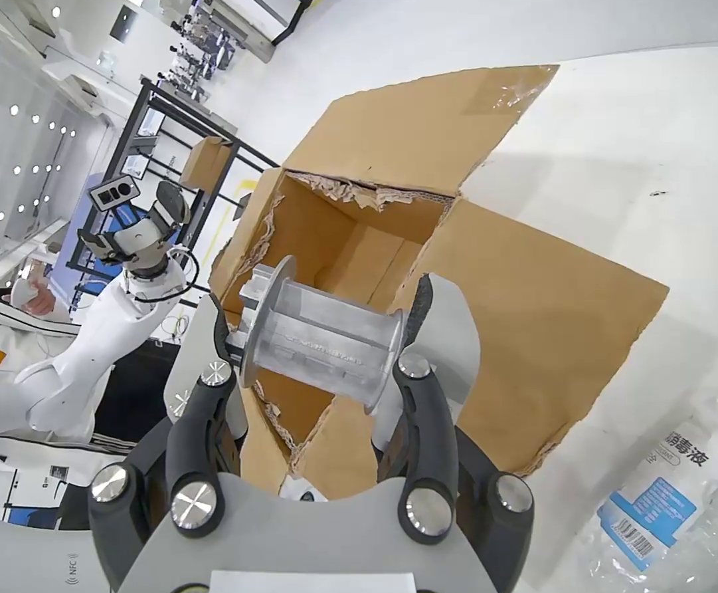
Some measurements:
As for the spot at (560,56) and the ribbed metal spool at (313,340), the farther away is the spot at (560,56).
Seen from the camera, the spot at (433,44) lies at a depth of 160.4cm.
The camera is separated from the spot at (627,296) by 17.5cm.
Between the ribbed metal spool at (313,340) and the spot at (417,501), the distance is 5.5cm.
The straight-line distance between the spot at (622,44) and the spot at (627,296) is 127.3cm.
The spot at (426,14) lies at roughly 172.2cm from the camera.
